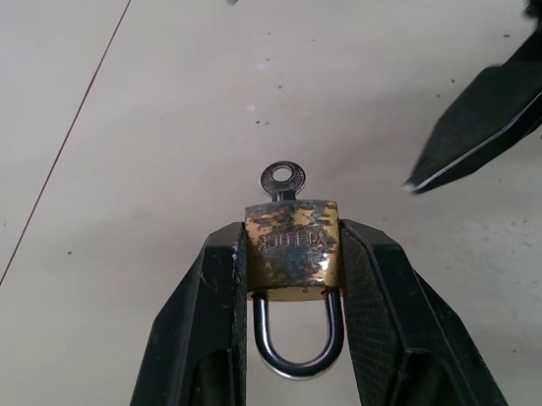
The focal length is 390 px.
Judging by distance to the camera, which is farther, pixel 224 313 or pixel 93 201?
pixel 93 201

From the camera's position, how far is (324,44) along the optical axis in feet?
0.730

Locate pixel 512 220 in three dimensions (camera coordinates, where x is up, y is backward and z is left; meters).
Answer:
(-0.007, -0.155, -0.095)

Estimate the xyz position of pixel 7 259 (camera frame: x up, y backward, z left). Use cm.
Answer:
(-2.4, -16.2, 11.5)

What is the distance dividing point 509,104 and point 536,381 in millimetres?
86

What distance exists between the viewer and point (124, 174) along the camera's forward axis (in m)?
0.183

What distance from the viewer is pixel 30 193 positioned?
0.180 meters

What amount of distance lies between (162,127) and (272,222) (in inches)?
4.94

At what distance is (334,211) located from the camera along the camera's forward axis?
3.81 inches

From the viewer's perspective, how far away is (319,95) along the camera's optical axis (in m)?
0.201

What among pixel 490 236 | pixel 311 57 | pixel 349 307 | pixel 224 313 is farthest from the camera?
pixel 311 57

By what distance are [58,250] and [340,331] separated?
0.132 m

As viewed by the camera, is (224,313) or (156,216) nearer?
(224,313)

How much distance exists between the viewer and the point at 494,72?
0.388 ft

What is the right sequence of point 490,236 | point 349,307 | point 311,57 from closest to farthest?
point 349,307
point 490,236
point 311,57

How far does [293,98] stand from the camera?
7.91 inches

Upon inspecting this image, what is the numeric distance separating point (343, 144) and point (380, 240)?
0.106m

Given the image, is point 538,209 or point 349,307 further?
point 538,209

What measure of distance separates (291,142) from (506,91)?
0.093 metres

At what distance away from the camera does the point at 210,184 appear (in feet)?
0.575

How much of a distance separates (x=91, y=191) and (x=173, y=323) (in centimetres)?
13.6

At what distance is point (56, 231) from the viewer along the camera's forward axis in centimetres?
16.8

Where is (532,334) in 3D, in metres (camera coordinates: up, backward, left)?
(-0.044, -0.131, -0.087)
